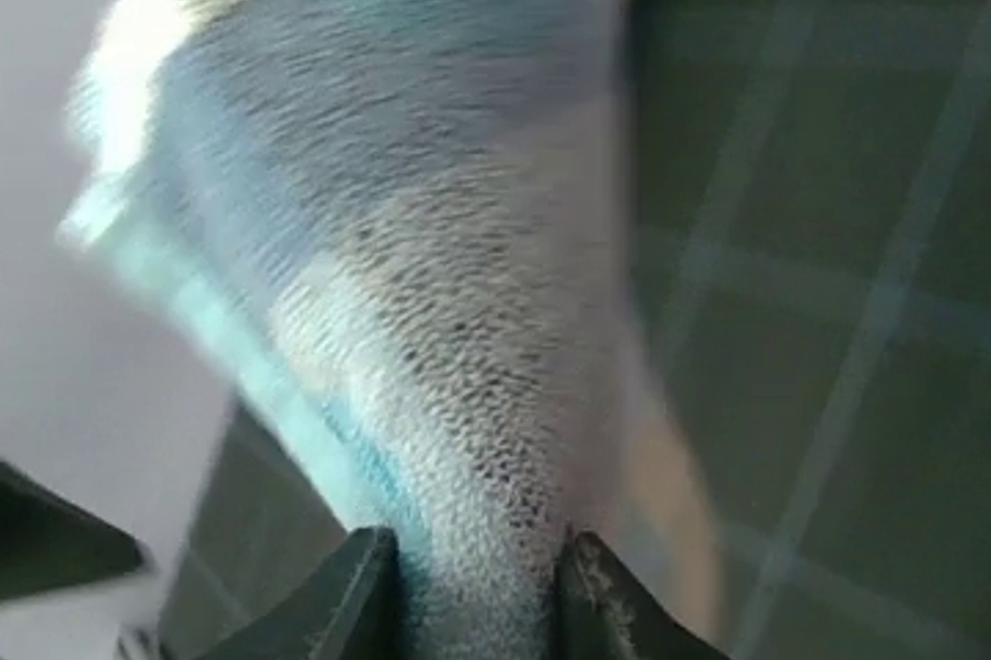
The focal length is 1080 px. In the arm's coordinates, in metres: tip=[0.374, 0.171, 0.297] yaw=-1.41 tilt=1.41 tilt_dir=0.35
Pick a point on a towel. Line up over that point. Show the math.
Towel: pixel (350, 100)
Where the gripper would land: (471, 546)
Error right in the image ≈ 0.016 m (measured parallel to the ground, though from here the point appears left of the landing spot)
Error up in the image ≈ 0.048 m
Image right, in the arm's axes = (cos(yaw), sin(yaw)) = (cos(-1.41), sin(-1.41)) = (0.160, -0.987)
Image up, in the arm's axes = (-sin(yaw), cos(yaw)) = (0.987, 0.160)
Move = error right × image right + error up × image up = 0.016 × (0.160, -0.987) + 0.048 × (0.987, 0.160) = (0.050, -0.008) m
Goal = tip + move = (0.374, 0.171) + (0.050, -0.008) = (0.424, 0.163) m
Distance to move = √(0.050² + (-0.008)²) = 0.051 m
Lined up before the move (within 0.02 m)? 0.051 ≥ 0.02, so no
